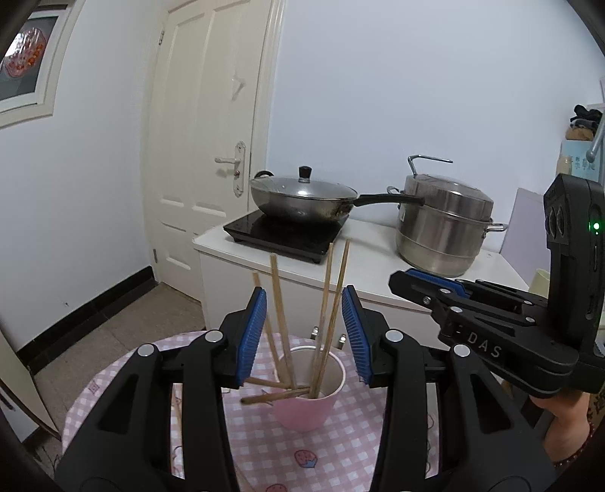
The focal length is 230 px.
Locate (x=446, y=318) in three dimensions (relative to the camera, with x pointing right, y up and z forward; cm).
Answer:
(7.7, -4.6, 10.5)

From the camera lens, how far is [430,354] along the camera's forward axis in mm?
66

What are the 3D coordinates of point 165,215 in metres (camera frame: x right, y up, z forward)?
(-0.874, 0.112, 1.291)

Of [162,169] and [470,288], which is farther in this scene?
[162,169]

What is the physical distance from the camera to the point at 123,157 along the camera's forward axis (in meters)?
1.096

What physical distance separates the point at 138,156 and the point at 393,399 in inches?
67.26

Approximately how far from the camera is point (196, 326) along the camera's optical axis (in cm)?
123.2

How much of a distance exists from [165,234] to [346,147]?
123.6 centimetres

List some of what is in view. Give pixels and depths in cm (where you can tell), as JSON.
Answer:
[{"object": "pink cup", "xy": [308, 410], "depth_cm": 20.1}, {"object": "round desk", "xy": [264, 450]}]

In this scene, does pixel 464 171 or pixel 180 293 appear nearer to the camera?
pixel 464 171

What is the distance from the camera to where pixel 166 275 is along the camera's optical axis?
4.878 ft

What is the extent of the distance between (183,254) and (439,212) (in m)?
1.394

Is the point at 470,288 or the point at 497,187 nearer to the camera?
the point at 470,288

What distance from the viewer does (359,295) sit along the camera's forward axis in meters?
0.463

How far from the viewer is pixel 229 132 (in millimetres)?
973

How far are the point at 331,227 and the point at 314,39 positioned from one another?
30.77 inches

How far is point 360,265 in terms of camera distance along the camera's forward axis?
56.4 centimetres

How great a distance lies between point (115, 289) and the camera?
1200 millimetres
